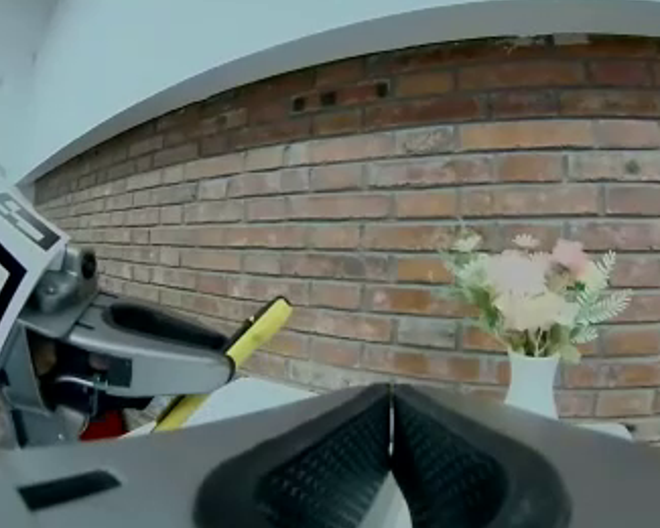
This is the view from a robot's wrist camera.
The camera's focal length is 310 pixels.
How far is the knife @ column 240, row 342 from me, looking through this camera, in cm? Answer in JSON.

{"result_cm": 20.7}

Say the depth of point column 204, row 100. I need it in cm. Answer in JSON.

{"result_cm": 77.0}

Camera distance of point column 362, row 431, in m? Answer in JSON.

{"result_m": 0.095}

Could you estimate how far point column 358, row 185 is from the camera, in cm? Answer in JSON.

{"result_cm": 56.2}

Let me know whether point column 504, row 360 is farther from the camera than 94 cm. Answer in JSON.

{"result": false}

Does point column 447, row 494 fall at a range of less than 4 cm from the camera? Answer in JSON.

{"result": false}

